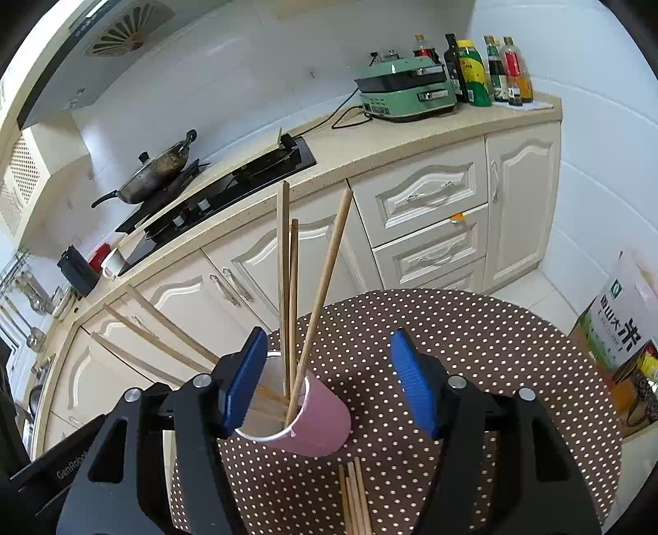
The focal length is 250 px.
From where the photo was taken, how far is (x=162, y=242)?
0.64 m

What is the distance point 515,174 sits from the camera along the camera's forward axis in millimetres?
580

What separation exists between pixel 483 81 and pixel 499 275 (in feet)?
2.45

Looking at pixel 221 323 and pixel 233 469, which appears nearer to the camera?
pixel 233 469

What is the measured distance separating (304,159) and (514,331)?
0.60 meters

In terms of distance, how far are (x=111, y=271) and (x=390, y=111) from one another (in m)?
1.04

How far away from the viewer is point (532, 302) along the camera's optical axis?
84.4 centimetres

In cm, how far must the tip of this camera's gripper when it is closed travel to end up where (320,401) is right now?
8.3

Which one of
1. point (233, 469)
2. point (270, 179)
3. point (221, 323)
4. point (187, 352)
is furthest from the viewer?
point (187, 352)

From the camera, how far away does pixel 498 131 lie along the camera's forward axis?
0.49m

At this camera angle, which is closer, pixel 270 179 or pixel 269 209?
pixel 269 209

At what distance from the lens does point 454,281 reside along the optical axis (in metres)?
0.83

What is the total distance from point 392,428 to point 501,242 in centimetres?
81.6

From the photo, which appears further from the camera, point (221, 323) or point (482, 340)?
point (221, 323)

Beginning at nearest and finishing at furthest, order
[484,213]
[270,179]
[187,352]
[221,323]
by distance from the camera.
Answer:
[270,179]
[484,213]
[221,323]
[187,352]

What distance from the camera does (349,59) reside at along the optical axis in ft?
2.49

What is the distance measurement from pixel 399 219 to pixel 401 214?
1.4 centimetres

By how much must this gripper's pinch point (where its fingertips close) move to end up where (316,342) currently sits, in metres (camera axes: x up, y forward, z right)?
(-0.060, 0.195, -0.017)

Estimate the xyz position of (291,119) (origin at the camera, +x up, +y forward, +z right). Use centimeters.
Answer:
(60.6, 90.1, -15.1)

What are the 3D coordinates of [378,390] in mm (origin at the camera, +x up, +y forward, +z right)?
(-131, 248, 55)

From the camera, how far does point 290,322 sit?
0.17 m

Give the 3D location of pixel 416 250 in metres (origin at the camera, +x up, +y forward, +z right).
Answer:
(0.053, 0.706, 0.258)

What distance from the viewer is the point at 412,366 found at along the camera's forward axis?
0.281 feet

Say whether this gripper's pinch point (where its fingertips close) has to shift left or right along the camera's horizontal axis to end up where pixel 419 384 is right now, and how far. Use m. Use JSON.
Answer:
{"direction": "right", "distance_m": 0.030}

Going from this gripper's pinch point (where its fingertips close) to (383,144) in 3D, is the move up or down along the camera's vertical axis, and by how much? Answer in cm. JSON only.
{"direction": "up", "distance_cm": 32.3}

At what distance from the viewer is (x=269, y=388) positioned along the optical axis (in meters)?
0.20

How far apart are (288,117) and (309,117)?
0.09m
